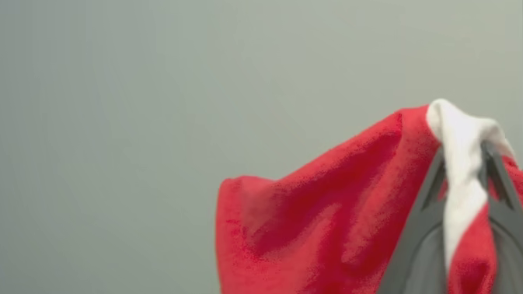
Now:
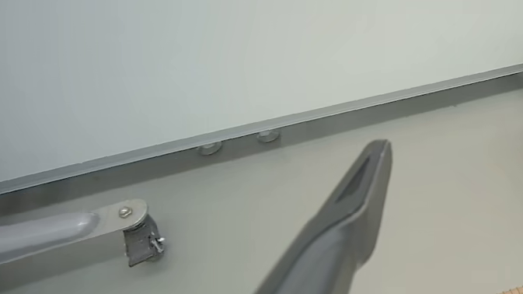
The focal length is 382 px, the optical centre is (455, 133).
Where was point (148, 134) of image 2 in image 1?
out of view
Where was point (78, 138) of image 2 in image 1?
out of view
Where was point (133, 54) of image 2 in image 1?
[188, 276]
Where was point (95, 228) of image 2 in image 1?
out of view
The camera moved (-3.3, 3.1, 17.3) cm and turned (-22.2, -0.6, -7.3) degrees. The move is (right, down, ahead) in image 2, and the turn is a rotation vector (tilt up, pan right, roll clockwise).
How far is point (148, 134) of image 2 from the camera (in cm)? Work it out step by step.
Match in image 1: out of view, so can't triangulate
Depth by eye ≈ 52.4 cm
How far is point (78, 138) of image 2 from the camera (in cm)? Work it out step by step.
Match in image 1: out of view, so can't triangulate
Depth by eye ≈ 48.5 cm
